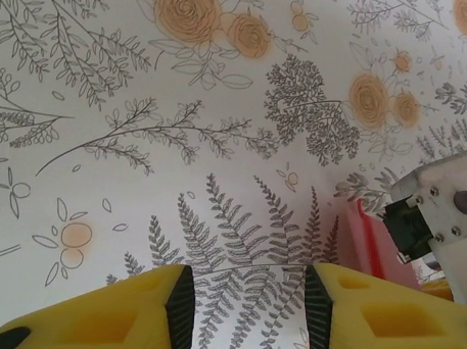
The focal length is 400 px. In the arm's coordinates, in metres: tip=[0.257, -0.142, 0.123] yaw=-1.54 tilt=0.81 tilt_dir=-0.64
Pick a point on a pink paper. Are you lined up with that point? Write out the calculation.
Pink paper: pixel (369, 242)
Going straight down, the gripper lands at: (119, 241)
Gap right in the picture ≈ 0.168 m
Gap up in the picture ≈ -0.012 m
Picture right, in the arm's axes = (cos(yaw), sin(yaw)) = (cos(-1.54), sin(-1.54)) = (0.031, -1.000)
Picture up, in the arm's axes = (-sin(yaw), cos(yaw)) = (1.000, 0.031)
Move = gap right · picture right + gap up · picture up = 0.168 · (0.031, -1.000) + (-0.012) · (1.000, 0.031) = (-0.007, -0.168) m
Target = tip + move = (0.257, -0.142) + (-0.007, -0.168) = (0.250, -0.310) m
Length of the move = √((-0.007)² + (-0.168)²) = 0.168 m
Lined up (within 0.02 m)? 0.168 ≥ 0.02, so no
